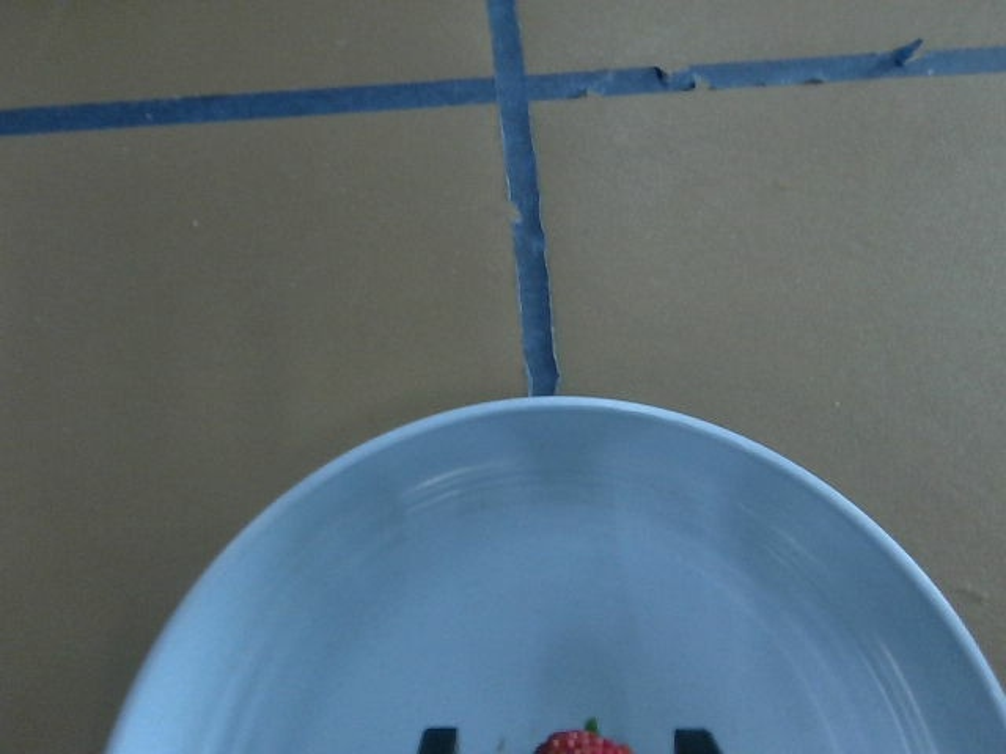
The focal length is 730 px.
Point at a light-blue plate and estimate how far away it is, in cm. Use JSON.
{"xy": [508, 572], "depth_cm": 18.8}
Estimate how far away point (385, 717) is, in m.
0.178
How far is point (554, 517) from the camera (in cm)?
19.0
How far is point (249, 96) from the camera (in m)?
0.230
